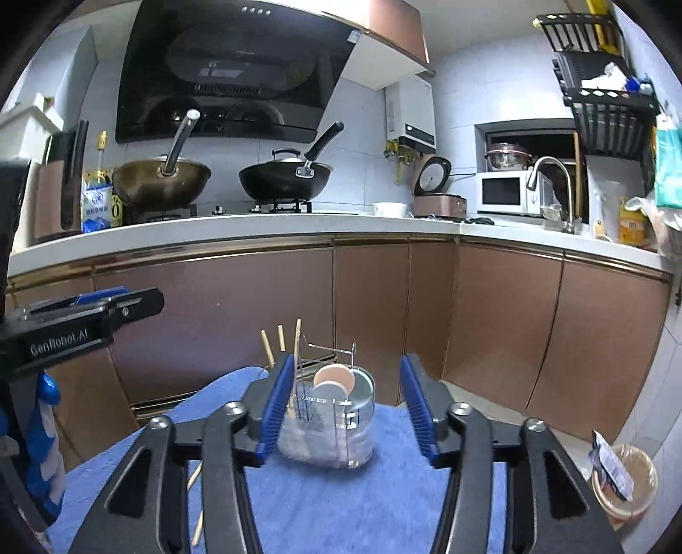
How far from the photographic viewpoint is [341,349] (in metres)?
0.724

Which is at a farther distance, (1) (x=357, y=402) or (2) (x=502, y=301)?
(2) (x=502, y=301)

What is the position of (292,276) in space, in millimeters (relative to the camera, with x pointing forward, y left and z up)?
(590, 125, 32)

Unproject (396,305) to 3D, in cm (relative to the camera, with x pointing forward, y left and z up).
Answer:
(82.8, -15.6, -4.9)

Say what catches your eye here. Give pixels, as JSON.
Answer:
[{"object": "pale stick", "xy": [198, 530]}]

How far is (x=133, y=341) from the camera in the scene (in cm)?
39.2

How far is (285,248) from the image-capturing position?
0.565 meters

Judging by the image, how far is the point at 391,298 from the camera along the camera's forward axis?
804mm

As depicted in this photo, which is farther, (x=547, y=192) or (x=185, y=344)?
(x=547, y=192)

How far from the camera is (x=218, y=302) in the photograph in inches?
19.58

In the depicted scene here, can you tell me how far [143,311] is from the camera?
134 millimetres

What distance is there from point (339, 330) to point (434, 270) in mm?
438

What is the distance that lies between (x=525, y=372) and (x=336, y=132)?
1012 mm

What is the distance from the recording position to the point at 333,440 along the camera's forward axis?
283 millimetres

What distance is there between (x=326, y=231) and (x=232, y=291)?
0.837ft

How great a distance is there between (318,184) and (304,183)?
58mm

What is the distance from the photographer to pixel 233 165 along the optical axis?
93.2 cm

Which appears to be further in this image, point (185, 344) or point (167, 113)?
point (167, 113)
